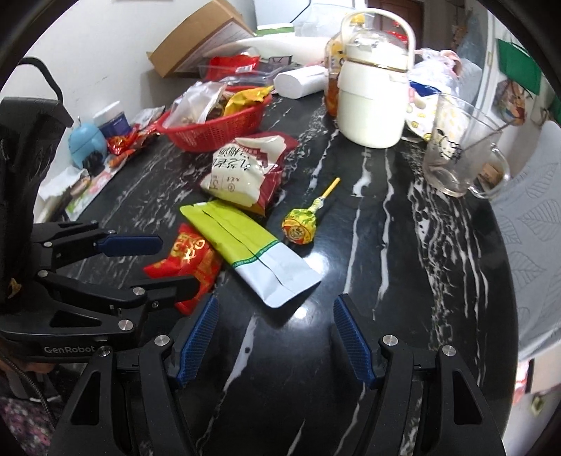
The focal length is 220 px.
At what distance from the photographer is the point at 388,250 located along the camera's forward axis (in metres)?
0.17

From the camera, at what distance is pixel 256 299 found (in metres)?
0.15

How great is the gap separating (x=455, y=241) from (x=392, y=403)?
0.20 metres

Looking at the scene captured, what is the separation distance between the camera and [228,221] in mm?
181

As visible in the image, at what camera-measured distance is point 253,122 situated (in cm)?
26.4

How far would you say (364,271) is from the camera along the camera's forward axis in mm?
159

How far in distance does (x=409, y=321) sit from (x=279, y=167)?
180 millimetres

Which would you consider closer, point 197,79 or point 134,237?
point 134,237

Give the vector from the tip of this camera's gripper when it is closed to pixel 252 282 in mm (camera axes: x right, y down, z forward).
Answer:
(-16, -9, 7)

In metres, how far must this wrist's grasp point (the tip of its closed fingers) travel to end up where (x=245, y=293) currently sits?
0.04

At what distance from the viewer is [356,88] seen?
0.646 feet

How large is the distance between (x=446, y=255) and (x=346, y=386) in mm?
148

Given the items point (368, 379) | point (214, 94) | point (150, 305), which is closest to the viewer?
point (368, 379)

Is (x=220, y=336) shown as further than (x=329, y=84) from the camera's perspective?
No

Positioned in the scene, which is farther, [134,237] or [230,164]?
[230,164]

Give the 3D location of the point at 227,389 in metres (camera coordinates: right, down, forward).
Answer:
(-0.032, 0.100, 0.117)

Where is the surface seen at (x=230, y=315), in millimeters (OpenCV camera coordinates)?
(-33, 55, 149)

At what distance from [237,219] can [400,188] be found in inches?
7.15

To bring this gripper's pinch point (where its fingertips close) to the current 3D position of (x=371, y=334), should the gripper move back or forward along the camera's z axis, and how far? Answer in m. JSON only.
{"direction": "back", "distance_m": 0.049}

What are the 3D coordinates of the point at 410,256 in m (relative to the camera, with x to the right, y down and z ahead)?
(0.117, 0.015, 0.162)

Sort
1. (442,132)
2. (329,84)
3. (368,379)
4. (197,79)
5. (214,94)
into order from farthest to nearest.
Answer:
(197,79) > (329,84) > (214,94) > (442,132) > (368,379)

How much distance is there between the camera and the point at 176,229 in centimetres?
20.2

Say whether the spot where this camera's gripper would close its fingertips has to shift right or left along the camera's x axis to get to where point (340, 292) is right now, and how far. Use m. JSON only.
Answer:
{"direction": "right", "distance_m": 0.046}

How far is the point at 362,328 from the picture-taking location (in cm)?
8.5

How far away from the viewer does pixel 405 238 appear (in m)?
0.17

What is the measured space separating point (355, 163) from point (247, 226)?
0.526 feet

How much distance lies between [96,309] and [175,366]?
6.0 cm
